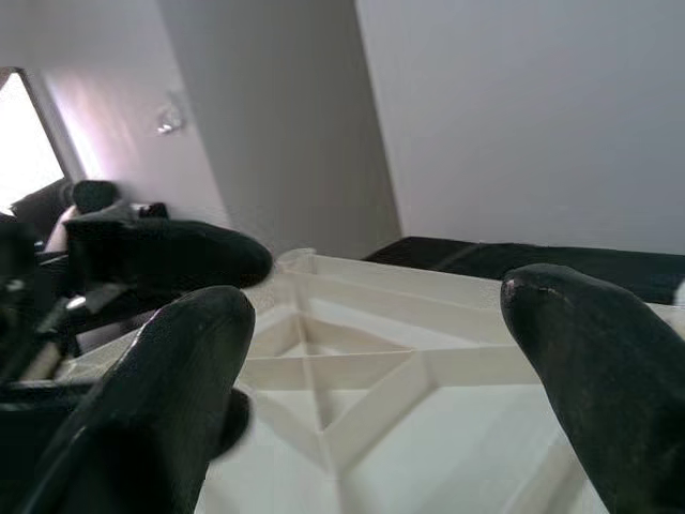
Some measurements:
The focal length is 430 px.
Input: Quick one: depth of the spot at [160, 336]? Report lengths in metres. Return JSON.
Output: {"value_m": 0.070}
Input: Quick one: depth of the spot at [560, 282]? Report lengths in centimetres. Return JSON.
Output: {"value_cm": 8.2}
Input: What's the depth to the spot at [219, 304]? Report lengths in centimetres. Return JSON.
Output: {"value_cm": 8.2}
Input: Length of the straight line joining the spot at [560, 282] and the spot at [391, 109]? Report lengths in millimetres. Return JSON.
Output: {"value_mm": 804}
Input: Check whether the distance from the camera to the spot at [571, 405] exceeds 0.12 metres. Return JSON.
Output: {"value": false}
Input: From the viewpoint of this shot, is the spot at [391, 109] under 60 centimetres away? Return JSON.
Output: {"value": false}
